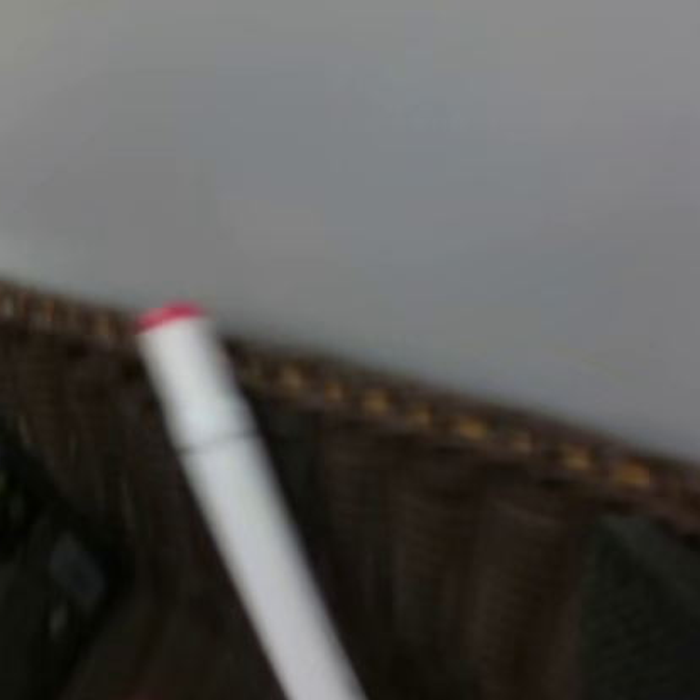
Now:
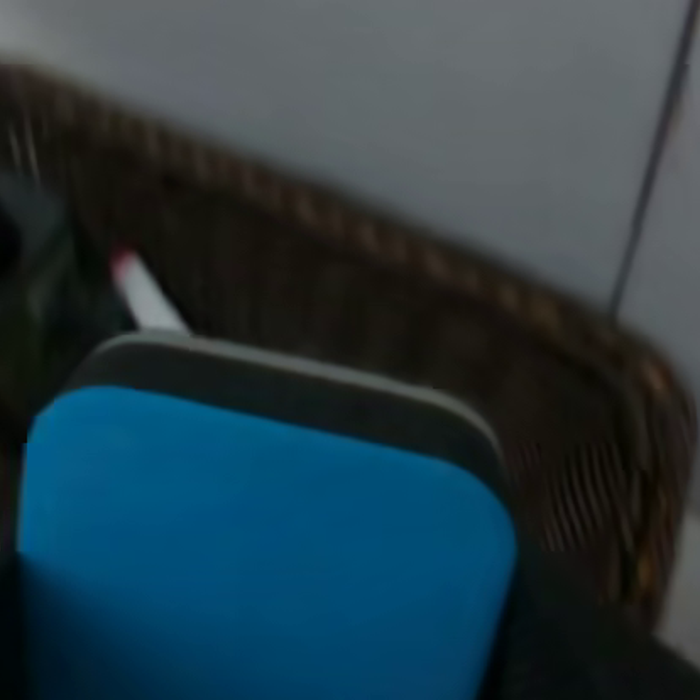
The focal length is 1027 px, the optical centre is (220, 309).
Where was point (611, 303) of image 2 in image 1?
out of view
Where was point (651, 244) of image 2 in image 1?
out of view
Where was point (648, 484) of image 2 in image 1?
out of view
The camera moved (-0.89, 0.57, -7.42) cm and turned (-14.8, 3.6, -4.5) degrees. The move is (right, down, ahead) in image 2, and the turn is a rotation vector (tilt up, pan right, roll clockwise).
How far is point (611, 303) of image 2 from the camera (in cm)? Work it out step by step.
In image 1: out of view, so can't triangulate
Depth ≈ 31.4 cm
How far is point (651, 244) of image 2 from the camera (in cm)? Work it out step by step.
In image 1: out of view, so can't triangulate
Depth ≈ 28.5 cm
